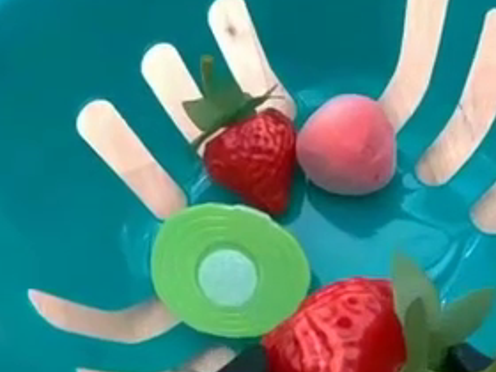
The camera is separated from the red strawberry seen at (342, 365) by 9.4 cm.
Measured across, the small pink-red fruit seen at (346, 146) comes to 3.2 cm.
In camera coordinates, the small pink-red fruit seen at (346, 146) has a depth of 18.4 cm.
